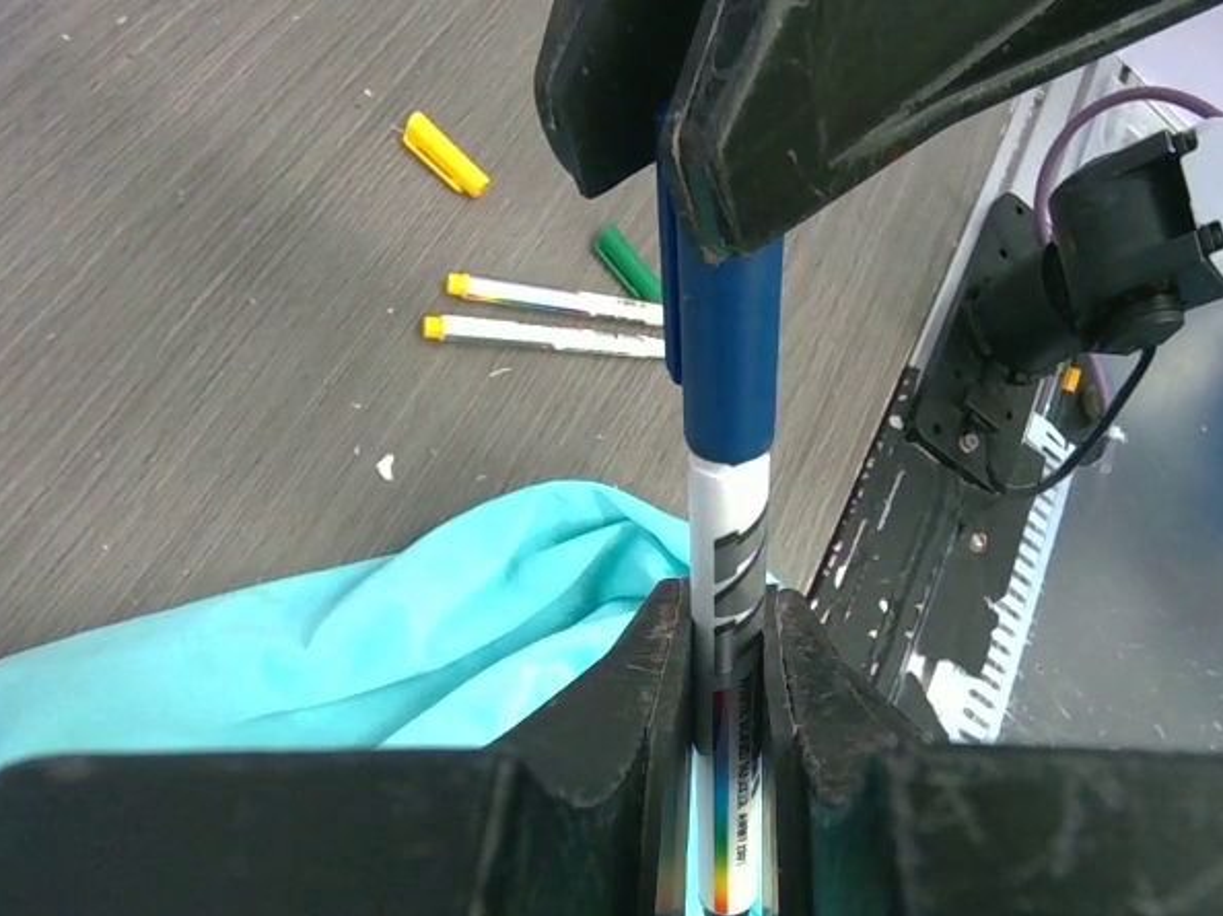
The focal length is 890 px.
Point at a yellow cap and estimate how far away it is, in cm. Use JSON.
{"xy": [427, 143], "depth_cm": 38.6}
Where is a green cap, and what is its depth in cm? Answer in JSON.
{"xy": [614, 252], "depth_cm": 41.8}
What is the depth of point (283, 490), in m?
0.333
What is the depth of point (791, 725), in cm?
8.6
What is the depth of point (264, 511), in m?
0.329
